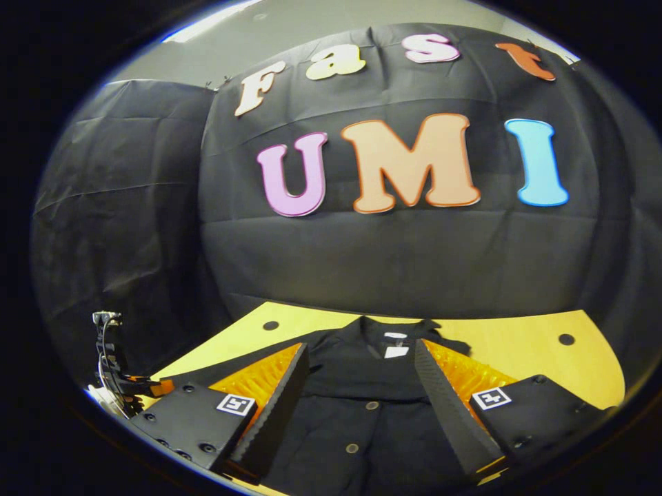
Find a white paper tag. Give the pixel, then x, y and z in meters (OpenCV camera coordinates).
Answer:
(394,352), at (0.134, 0.256, 0.432)

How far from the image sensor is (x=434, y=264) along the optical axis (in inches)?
22.08

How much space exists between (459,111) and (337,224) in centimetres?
52.6

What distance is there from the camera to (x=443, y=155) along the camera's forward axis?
0.489 m

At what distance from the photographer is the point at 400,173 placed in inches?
21.86

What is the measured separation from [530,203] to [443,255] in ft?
0.969

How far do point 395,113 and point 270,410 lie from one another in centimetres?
70.9

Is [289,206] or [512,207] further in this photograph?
[289,206]

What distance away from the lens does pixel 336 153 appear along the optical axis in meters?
0.628

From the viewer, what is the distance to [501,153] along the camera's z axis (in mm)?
411

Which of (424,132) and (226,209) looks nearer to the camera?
(424,132)

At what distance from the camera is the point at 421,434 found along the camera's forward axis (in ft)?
0.651

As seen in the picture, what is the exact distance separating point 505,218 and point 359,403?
571mm

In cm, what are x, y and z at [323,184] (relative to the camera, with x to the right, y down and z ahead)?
(-2.4, -22.0, 67.1)

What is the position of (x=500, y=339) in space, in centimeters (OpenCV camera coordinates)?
(38.6, 22.9, 37.1)

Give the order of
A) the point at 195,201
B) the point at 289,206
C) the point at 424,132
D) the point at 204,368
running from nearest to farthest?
the point at 204,368, the point at 424,132, the point at 289,206, the point at 195,201

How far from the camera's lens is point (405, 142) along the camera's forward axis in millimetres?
529

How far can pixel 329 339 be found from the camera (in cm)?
52.5
